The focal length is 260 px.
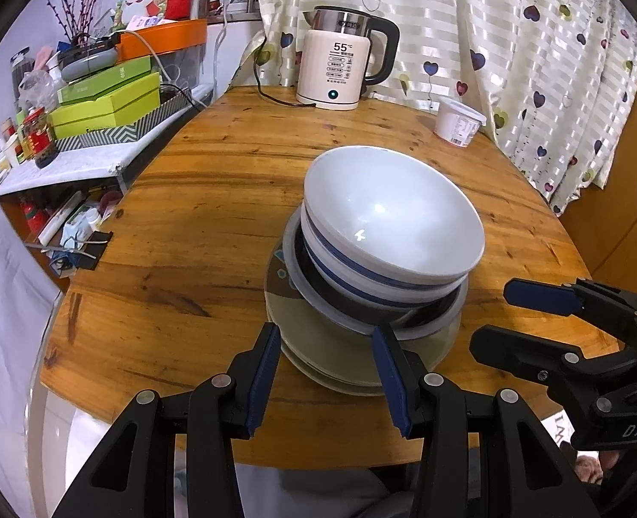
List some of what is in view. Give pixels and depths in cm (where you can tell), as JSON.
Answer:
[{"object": "white bowl", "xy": [395, 216], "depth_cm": 18.0}, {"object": "blue-banded bowl", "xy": [361, 276], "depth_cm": 11.7}, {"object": "electric kettle", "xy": [339, 62], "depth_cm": 41.6}, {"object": "white tub", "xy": [457, 122], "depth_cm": 44.1}, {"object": "heart-print curtain", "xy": [540, 62]}, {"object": "round wooden table", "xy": [198, 233], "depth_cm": 23.8}]

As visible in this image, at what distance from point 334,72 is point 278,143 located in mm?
234

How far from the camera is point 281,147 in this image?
357mm

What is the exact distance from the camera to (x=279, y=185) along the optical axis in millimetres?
298

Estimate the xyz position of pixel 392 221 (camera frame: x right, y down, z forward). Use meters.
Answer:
(0.052, -0.026, 0.180)

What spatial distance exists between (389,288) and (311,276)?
0.153ft

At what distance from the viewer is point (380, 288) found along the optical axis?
0.12 meters

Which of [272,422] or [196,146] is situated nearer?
[272,422]

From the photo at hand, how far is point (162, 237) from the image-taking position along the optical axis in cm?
22.9

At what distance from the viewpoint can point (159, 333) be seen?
171 millimetres

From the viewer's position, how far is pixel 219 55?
1.831ft

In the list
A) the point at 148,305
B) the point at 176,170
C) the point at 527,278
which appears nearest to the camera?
the point at 148,305

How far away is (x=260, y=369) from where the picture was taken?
0.08 m

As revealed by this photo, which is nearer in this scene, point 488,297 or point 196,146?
point 488,297

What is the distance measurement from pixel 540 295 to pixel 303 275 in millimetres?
156

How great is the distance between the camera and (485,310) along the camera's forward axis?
22.0cm

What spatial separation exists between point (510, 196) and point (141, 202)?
592 mm

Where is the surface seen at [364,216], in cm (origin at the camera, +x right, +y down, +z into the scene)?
(3.2, -3.0, 18.0)
